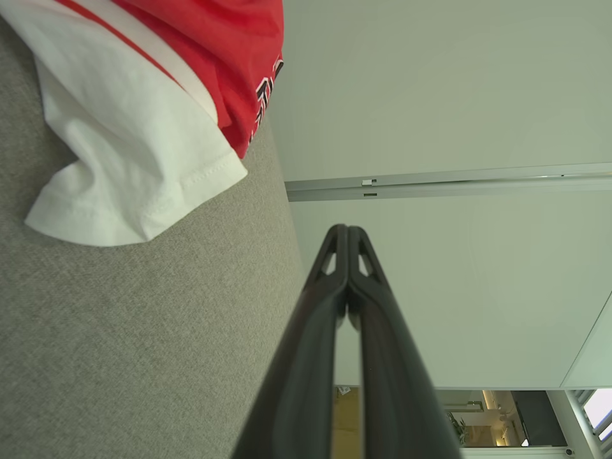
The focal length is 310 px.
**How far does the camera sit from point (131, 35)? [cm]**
13 cm

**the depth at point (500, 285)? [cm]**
88 cm

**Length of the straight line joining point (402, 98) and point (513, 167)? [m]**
0.30 m

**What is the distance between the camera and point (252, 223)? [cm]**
31 cm

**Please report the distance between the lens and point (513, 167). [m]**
0.64 m

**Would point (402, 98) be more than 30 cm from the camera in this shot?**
Yes

